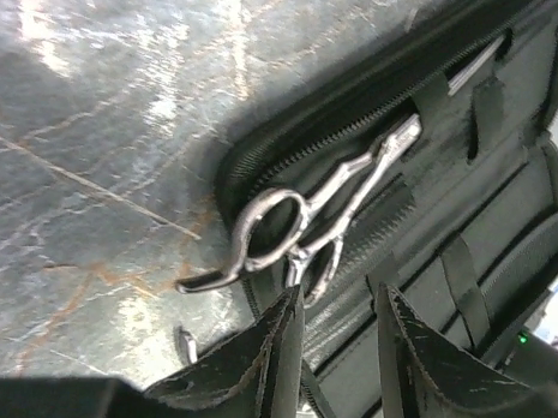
Operator: Determine if the end effector, advanced 2 inches along its pointing direction, would still be short of the black case at pixel column 465, row 228.
Robot: yes
Operator: Checking alignment with the black case at pixel column 465, row 228: does the arm go left or right? Answer in a sentence.
Robot: Compared with the jaws, the black case at pixel column 465, row 228 is off to the right.
Operator: Please find the distance between the silver scissors at pixel column 406, row 133 and the gripper's fingertips. Use inches. Answer in a sentence.
Robot: The distance separating the silver scissors at pixel column 406, row 133 from the fingertips is 2.4 inches.
